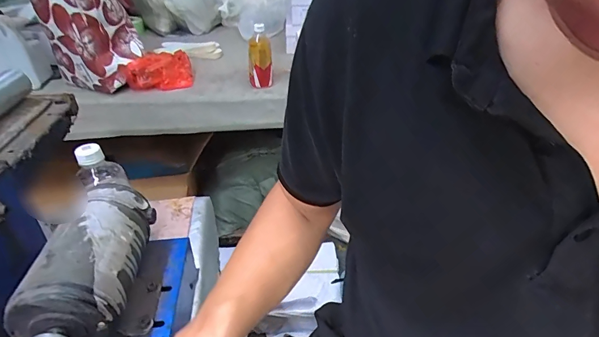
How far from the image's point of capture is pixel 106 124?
104.0cm

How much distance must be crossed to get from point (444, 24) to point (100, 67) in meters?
1.082

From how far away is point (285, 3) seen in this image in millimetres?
1649

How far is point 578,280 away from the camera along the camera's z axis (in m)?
0.197

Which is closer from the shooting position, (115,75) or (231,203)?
(115,75)

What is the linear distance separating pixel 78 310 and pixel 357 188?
0.818 ft

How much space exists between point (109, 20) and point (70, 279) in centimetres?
94.6

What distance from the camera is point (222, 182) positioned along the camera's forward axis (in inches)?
57.96

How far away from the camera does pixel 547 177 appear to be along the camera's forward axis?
0.607ft

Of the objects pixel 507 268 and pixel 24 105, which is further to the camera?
pixel 24 105

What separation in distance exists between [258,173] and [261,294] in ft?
3.656

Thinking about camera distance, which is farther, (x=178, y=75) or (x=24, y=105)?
(x=178, y=75)

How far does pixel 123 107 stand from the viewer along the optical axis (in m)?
1.008

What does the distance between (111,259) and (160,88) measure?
0.828 m

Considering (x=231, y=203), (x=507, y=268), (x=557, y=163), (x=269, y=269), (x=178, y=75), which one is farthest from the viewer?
(x=231, y=203)

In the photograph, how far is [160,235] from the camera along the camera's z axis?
59.5 centimetres

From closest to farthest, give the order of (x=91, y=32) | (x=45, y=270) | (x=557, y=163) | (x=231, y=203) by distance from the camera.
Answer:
1. (x=557, y=163)
2. (x=45, y=270)
3. (x=91, y=32)
4. (x=231, y=203)

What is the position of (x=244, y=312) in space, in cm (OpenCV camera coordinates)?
(-5.6, 14.5, 35.9)

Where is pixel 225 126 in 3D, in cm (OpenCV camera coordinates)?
(-22.9, -12.9, 110.4)

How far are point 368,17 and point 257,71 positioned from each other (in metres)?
0.873

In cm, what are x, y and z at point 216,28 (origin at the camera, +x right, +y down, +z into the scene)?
(-37.3, -62.9, 160.0)

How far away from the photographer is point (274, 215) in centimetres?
43.7

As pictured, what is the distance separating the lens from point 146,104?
1.035 meters
